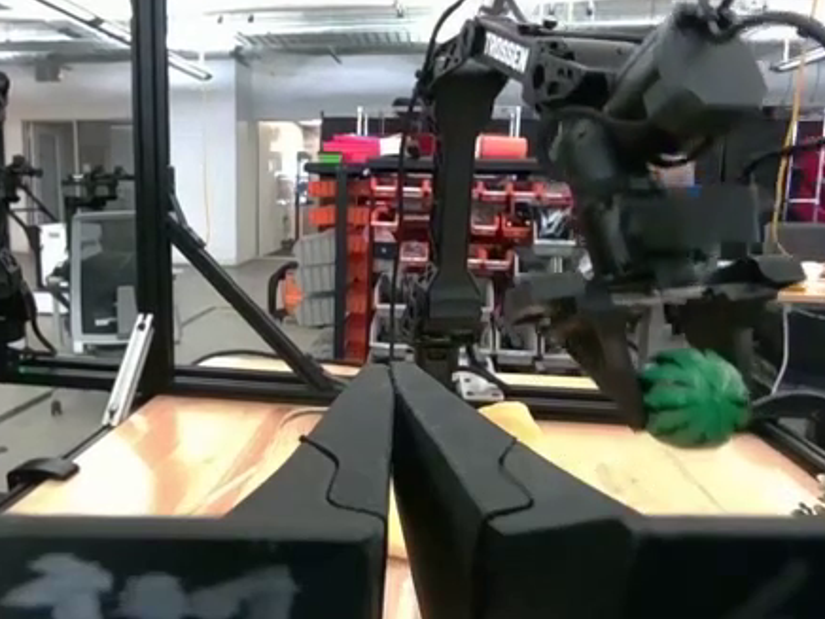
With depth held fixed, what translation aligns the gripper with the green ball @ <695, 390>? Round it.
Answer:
right by 20 cm, down by 13 cm
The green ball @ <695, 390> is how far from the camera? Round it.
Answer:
35 cm
